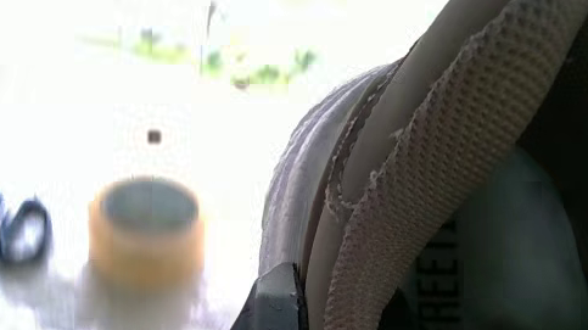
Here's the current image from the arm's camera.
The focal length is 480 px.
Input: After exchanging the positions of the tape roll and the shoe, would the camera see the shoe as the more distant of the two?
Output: Yes.
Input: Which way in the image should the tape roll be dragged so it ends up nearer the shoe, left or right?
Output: Right.
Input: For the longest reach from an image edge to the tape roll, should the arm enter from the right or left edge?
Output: Right.
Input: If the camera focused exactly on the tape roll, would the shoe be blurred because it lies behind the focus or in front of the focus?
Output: In front of the focus.
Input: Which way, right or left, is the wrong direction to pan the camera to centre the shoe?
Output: Left.
